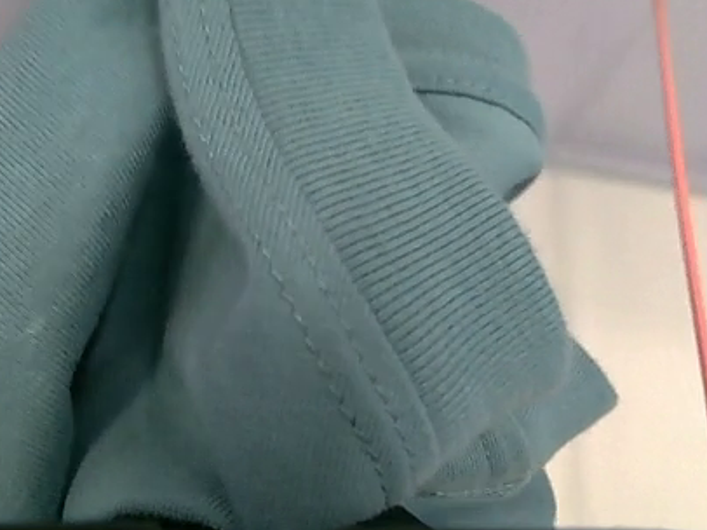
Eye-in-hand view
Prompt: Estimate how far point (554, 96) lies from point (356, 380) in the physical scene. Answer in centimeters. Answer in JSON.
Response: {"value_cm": 69.9}

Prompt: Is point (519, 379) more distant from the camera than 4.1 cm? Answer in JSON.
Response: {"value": true}

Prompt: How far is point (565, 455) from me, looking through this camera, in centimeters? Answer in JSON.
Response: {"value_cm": 51.8}

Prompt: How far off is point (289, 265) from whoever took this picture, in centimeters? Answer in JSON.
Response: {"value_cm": 6.6}

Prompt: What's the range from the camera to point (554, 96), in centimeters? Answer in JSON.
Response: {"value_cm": 71.3}

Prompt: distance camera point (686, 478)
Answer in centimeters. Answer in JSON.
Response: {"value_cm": 52.3}

